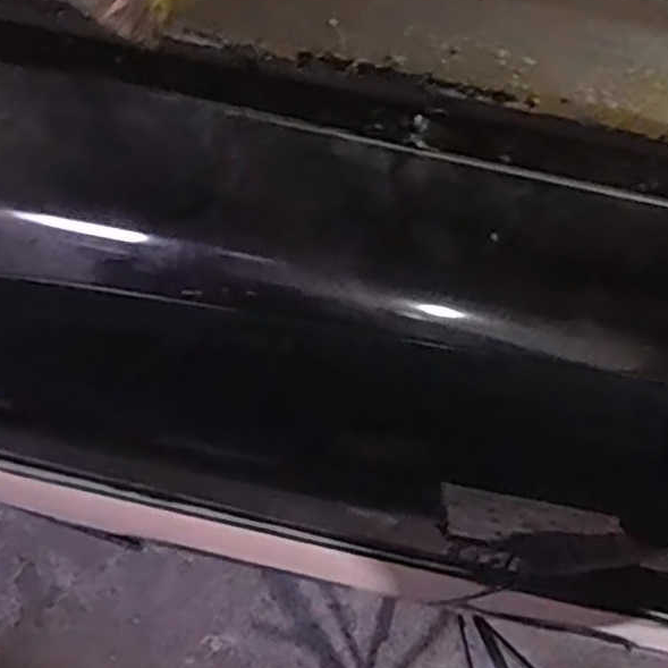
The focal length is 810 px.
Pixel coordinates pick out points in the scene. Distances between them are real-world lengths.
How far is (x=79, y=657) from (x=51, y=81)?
195.7cm

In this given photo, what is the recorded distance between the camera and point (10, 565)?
213.8 centimetres

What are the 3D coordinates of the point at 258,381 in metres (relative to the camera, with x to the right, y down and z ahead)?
(-0.099, 0.061, 1.060)

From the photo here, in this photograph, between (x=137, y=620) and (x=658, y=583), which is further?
(x=137, y=620)

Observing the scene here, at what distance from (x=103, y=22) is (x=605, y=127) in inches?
11.74

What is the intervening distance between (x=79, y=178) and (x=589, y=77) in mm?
303

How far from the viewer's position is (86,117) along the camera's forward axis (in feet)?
1.51

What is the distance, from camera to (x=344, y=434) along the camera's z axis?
3.511 ft

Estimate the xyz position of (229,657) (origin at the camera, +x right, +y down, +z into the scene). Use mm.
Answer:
(-266, 825, 2105)

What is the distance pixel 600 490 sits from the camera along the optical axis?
1.11 meters

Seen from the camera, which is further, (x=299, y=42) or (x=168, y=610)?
(x=168, y=610)

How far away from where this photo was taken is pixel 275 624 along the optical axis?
2.11 meters

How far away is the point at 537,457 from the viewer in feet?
3.67

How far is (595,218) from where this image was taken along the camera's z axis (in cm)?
44.4

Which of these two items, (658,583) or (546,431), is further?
(546,431)

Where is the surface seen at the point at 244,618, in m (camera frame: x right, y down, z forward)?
(-0.230, 0.732, 2.117)

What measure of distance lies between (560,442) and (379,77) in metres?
0.79

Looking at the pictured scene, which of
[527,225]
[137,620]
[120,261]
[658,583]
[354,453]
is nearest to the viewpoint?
[527,225]

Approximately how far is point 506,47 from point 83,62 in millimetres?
249

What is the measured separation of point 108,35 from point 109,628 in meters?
1.94

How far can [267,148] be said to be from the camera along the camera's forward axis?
1.511ft

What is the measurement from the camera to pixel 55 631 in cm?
210.9

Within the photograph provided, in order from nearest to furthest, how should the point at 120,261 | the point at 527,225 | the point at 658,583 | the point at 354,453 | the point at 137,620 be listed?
the point at 527,225 → the point at 120,261 → the point at 658,583 → the point at 354,453 → the point at 137,620
